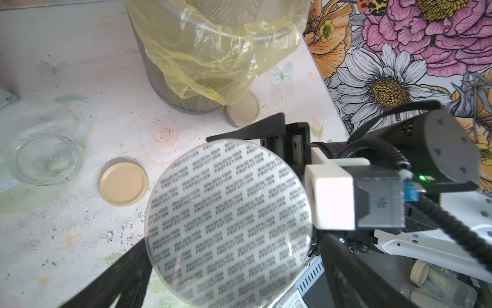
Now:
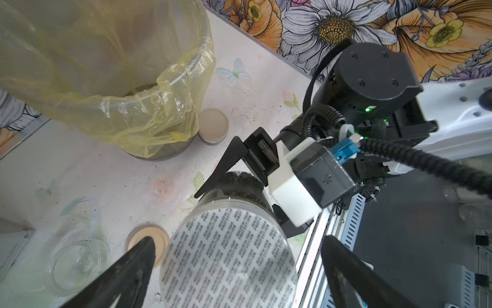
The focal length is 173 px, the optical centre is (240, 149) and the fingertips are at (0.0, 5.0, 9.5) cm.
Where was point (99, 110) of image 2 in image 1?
[177, 15]
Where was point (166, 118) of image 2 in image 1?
[231, 69]
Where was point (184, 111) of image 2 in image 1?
[253, 73]
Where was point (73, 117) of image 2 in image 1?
[144, 5]
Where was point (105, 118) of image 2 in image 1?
[177, 28]
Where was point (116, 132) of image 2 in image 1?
[176, 50]
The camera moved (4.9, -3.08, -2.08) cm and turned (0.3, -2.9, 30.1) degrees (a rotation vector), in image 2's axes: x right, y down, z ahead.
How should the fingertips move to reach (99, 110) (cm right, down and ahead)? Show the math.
Same point in image 1: (177, 15)
Lens distortion: small, but non-square pixels can throw off triangulation
Depth by eye ~ 18.3 cm
Right of the camera ~ -15.0 cm
Down from the camera ~ -3.8 cm
From the fingertips = (right, down, depth) - fingertips = (-15.0, -3.8, 18.3) - (0.0, 5.0, 9.5) = (-15.0, -8.8, 8.8) cm
Between the fingers? no
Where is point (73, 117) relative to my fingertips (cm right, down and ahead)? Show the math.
Same point in image 1: (144, 5)
Lens distortion: small, but non-square pixels can throw off triangulation
Depth by eye ~ 18.5 cm
Right of the camera ~ -17.9 cm
Down from the camera ~ -3.2 cm
From the fingertips = (right, down, depth) - fingertips = (-17.9, -3.2, 18.5) - (0.0, 5.0, 9.5) = (-17.9, -8.2, 9.0) cm
Between the fingers? no
